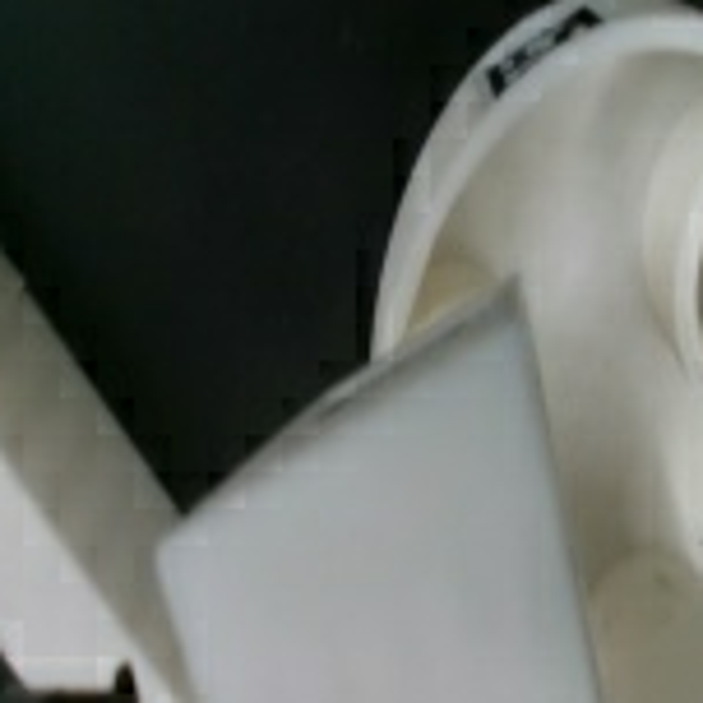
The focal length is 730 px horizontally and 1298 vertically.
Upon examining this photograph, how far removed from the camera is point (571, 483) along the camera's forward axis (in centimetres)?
15.7

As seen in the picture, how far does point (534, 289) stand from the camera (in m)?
0.149

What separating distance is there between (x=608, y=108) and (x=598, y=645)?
0.204 feet

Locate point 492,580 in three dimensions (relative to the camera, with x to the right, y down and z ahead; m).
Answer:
(0.013, 0.011, 0.064)

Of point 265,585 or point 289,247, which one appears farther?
point 289,247

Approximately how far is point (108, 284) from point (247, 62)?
0.043m

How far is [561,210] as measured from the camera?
0.477 feet

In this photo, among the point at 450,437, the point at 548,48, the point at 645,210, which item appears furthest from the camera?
the point at 645,210

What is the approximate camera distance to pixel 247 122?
0.155 meters

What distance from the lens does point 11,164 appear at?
162mm

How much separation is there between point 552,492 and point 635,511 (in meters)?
0.105

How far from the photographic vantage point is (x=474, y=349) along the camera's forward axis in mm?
60

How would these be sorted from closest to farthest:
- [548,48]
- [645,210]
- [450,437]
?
[450,437]
[548,48]
[645,210]

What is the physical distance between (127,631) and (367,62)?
8.0 centimetres

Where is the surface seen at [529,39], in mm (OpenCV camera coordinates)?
(33, -33, 134)

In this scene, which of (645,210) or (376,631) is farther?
(645,210)

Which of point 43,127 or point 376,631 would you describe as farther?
point 43,127

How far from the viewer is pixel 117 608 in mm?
149

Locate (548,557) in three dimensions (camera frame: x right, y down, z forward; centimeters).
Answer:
(1.7, 1.0, 6.3)

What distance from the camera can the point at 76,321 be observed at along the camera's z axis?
0.551ft

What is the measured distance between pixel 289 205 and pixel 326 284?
0.012 m

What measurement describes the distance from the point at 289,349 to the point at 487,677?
103 mm

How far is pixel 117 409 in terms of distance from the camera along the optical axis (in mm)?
171
